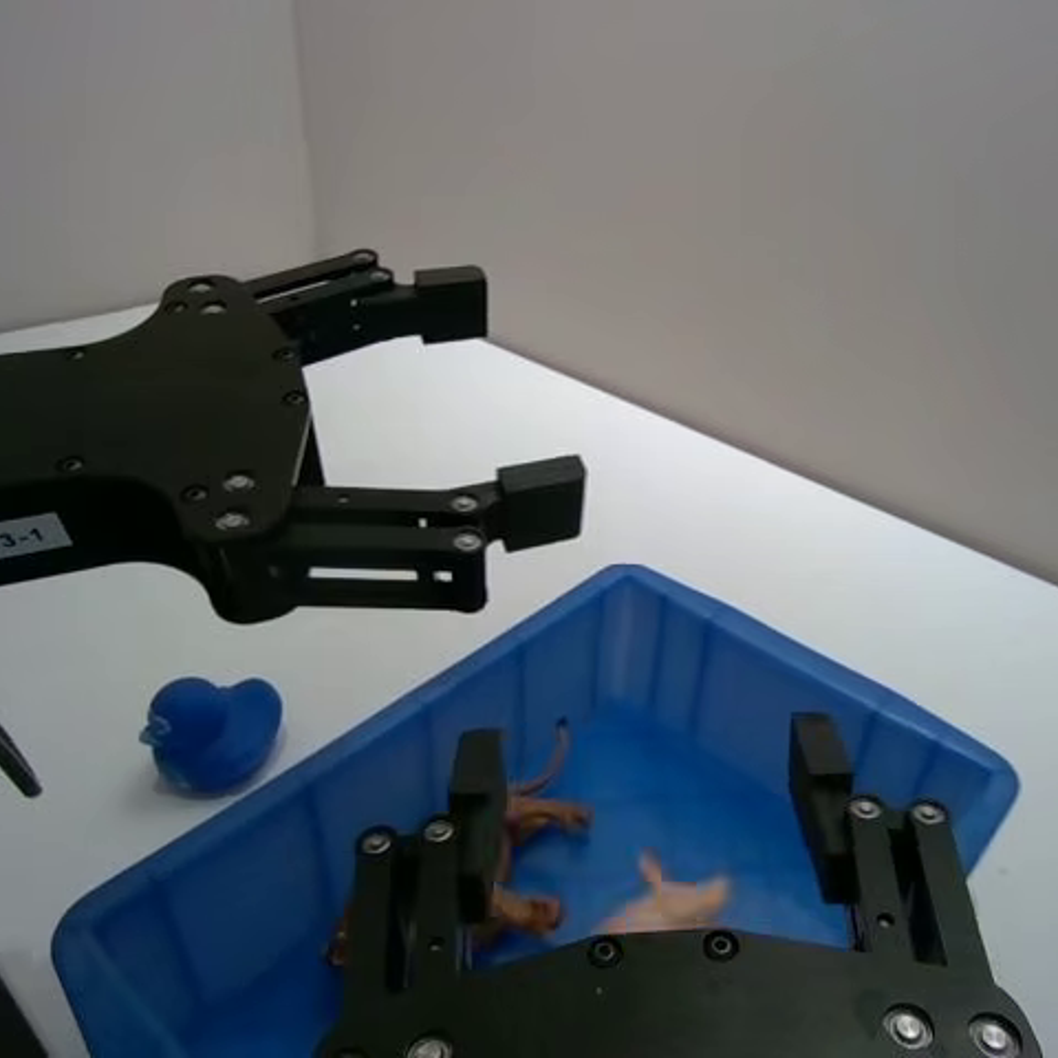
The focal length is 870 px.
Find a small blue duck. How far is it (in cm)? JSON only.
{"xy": [212, 728], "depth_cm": 32.9}
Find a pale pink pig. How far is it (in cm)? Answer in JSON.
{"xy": [671, 900], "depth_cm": 30.8}
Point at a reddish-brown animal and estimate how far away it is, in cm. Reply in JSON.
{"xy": [545, 814], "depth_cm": 32.5}
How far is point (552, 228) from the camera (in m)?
0.653
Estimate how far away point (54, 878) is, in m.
0.308
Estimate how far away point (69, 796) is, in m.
0.336
